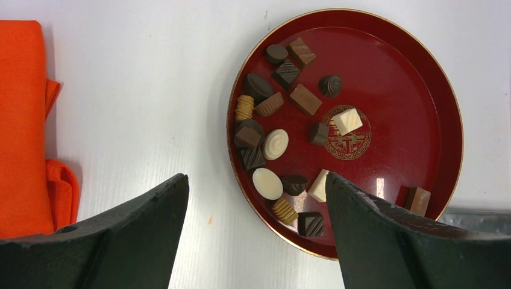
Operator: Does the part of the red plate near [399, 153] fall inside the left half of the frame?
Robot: no
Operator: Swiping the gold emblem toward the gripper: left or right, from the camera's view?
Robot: left
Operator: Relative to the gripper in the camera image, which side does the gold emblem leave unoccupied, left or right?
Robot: left
